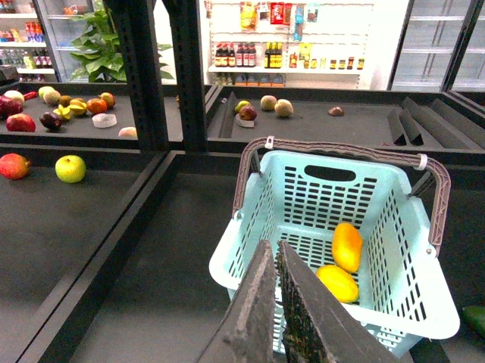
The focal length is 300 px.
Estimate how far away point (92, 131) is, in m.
1.279
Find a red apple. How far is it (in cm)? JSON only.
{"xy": [14, 165], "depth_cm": 91.5}
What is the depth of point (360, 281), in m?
0.587
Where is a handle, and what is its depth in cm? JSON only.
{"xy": [421, 162], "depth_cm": 40.0}
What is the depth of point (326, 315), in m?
0.064
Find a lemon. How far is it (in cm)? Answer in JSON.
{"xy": [337, 280], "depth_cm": 54.4}
